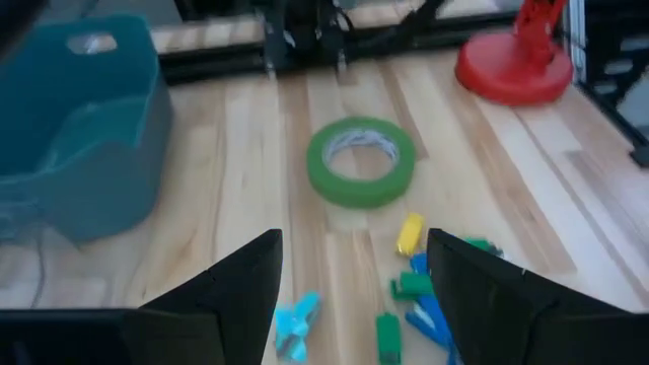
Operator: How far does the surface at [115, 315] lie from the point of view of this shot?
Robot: 3.5 cm
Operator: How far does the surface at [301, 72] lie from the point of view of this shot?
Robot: 50.6 cm
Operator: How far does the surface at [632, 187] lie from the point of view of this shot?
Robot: 34.0 cm
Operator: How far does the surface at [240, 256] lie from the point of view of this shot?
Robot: 8.3 cm
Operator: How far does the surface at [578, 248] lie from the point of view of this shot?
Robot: 30.4 cm
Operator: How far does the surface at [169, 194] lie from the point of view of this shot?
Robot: 37.6 cm
